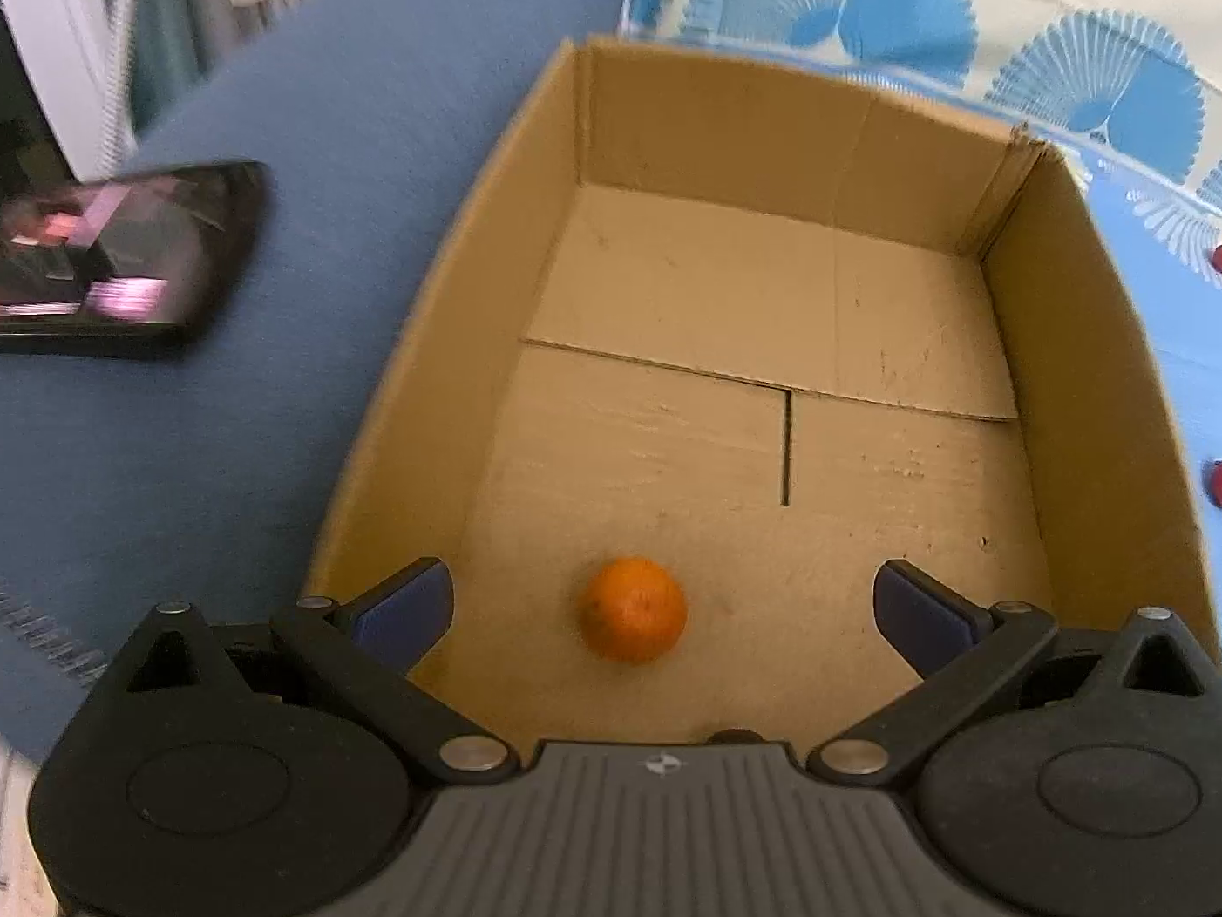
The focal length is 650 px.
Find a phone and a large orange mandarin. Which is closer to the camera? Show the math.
Phone: at (126, 264), depth ≈ 14.6 cm
Large orange mandarin: at (634, 602), depth ≈ 21.9 cm
Comparison: 14.6 < 21.9
Answer: phone
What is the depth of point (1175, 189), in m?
0.52
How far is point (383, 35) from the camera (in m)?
0.27
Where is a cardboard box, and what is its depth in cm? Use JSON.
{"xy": [770, 331], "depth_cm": 33.8}
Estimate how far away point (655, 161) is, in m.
0.37
